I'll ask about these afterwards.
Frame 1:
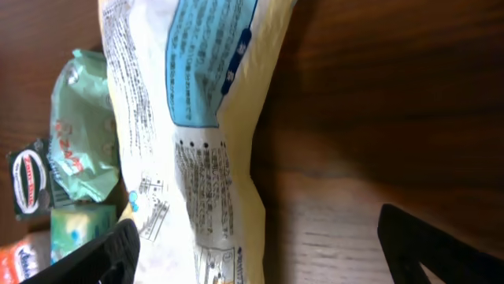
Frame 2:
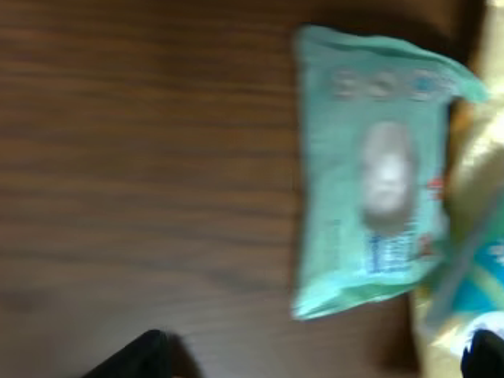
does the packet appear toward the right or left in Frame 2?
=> right
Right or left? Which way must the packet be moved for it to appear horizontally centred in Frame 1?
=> right
